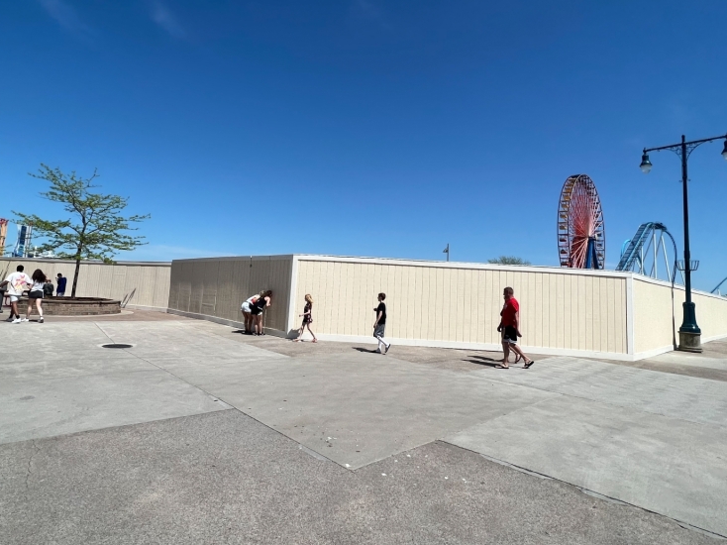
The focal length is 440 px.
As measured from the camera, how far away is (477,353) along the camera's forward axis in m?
11.8

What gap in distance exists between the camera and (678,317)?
1745 cm

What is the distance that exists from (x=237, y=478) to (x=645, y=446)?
4212mm

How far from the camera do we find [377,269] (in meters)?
12.7

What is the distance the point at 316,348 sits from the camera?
11.0 meters

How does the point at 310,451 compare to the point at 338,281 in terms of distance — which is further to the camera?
the point at 338,281

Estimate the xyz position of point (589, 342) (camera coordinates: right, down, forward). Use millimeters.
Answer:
(6014, 1831, 12235)

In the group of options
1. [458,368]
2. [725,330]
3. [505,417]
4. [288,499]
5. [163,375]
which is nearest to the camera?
[288,499]

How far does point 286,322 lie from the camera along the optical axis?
12708 mm

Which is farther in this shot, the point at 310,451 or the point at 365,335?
the point at 365,335

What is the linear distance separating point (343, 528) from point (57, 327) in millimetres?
12252

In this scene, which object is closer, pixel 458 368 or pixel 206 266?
pixel 458 368

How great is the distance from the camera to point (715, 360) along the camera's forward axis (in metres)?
13.6

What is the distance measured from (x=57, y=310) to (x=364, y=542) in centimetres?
1667

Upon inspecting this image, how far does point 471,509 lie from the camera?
3358 mm

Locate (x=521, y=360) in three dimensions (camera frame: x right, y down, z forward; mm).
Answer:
(3658, 2016, 10629)

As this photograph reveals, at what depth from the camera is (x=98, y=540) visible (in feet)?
8.73

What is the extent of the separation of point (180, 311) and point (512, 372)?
14836 mm

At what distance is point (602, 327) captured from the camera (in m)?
12.3

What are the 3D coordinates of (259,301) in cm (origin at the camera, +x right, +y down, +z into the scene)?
(-312, 85, 1300)

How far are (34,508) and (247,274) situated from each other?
12.5 meters

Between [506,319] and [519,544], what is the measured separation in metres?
7.09

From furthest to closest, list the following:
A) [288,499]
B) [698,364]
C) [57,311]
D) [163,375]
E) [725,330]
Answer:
[725,330]
[57,311]
[698,364]
[163,375]
[288,499]
